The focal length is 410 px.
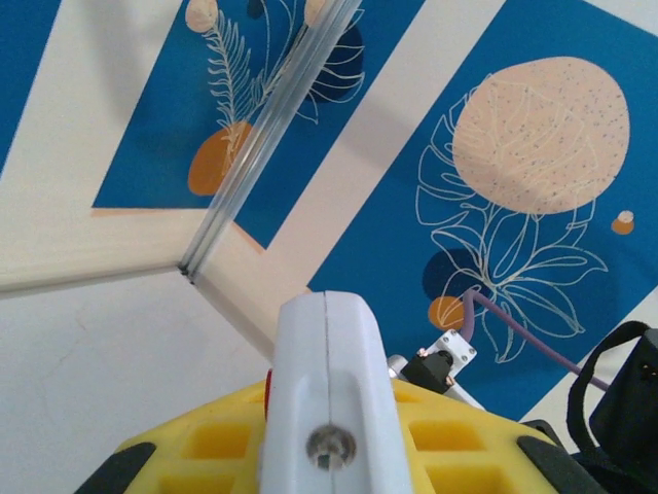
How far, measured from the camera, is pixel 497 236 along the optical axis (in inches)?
24.86

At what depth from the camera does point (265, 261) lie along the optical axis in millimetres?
801

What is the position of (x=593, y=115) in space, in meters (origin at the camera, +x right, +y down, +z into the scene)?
(0.376, -0.186, 0.570)

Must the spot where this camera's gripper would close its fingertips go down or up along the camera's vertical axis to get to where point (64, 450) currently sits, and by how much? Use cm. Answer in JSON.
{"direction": "down", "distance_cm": 17.7}

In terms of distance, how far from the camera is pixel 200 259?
84.5 cm

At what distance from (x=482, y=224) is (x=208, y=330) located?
491 mm

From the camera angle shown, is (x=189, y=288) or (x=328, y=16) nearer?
(x=328, y=16)

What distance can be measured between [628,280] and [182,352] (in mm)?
664

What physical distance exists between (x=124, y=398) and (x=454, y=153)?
58.9 cm

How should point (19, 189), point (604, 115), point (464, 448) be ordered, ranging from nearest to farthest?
point (464, 448) → point (19, 189) → point (604, 115)

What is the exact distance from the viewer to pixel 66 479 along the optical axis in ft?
1.300

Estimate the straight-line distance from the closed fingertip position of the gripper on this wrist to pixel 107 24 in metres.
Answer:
0.500

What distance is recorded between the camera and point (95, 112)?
48.7 centimetres

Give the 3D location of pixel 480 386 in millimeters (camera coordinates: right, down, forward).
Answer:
(246, 228, 656)

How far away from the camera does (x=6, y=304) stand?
516 millimetres

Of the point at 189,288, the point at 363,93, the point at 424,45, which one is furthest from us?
the point at 189,288

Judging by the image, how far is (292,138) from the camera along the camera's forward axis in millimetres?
759

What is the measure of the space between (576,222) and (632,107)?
0.559ft

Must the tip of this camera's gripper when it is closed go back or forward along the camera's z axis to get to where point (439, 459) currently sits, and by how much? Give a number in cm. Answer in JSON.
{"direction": "back", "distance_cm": 3.5}

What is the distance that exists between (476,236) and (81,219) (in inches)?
23.38

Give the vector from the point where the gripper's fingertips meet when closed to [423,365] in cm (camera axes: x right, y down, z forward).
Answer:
(4.7, 2.7, 11.7)

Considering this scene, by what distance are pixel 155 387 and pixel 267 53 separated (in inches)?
21.01

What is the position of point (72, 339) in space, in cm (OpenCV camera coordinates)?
(-34.1, 12.3, 53.0)

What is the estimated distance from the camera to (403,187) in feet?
2.246

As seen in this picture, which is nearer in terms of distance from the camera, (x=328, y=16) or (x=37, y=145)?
(x=37, y=145)

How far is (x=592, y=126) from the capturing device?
22.50 inches

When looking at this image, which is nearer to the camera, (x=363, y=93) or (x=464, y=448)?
(x=464, y=448)
